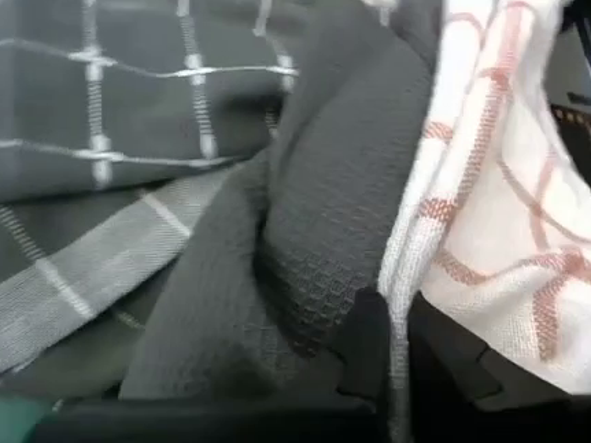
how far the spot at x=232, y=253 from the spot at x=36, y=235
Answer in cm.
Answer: 5.0
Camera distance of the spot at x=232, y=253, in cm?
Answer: 11.5
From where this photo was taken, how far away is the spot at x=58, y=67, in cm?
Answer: 13.5
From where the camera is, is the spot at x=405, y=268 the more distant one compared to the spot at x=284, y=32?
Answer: no
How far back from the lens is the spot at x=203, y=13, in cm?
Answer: 17.2
